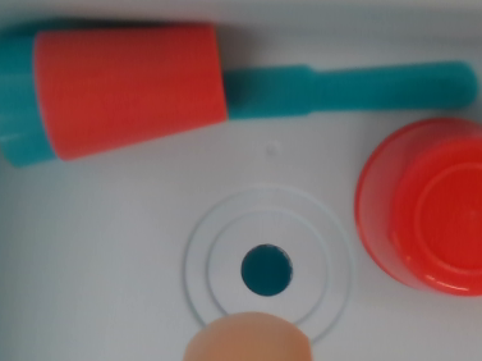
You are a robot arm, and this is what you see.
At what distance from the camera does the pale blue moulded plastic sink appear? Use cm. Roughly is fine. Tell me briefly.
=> Estimated at 27 cm.
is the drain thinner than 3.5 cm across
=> yes
